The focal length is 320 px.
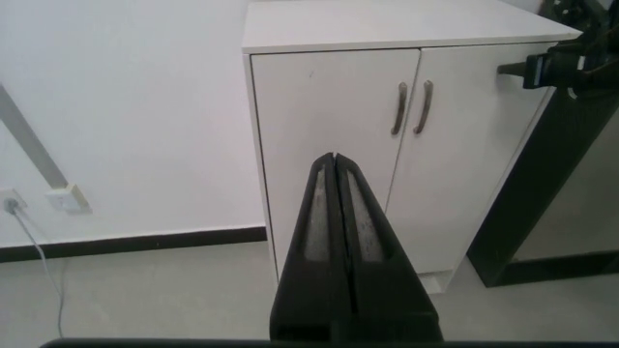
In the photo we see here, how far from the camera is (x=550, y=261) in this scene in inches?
36.59

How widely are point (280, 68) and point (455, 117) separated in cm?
30.5

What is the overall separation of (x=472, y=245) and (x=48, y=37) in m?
1.214

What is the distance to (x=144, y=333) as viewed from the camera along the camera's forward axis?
32.78 inches

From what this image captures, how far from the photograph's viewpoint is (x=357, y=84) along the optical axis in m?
0.466

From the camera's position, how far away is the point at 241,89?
2.421 ft

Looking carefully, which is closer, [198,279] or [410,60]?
[410,60]

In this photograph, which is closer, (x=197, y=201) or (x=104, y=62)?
(x=104, y=62)

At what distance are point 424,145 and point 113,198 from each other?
854mm

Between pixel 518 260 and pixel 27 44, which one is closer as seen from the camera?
pixel 27 44

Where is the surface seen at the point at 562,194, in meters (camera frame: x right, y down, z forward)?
(0.571, 0.039, 0.707)

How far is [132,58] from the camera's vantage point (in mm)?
677

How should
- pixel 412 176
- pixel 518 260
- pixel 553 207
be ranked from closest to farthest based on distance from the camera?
pixel 412 176 < pixel 553 207 < pixel 518 260

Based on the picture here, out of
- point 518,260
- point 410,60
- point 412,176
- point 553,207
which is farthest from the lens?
point 518,260

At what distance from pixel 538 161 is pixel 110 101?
0.997 meters

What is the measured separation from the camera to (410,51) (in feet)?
1.453

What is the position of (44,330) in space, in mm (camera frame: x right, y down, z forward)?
(-745, 431, 892)

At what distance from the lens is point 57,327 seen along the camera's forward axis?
89.5 cm

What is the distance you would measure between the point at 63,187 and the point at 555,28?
1135 millimetres

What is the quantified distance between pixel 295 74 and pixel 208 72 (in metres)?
0.349

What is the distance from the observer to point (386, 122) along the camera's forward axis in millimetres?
514

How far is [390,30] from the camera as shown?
45.9 cm

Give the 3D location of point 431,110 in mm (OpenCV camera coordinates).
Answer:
(201, -109, 516)
